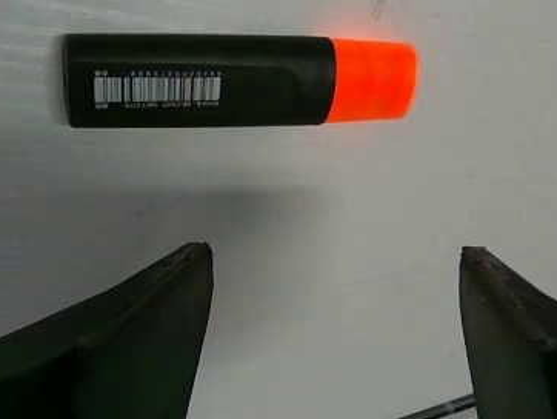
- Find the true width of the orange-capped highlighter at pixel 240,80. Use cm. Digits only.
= 2.6
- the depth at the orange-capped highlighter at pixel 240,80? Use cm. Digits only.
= 16.7
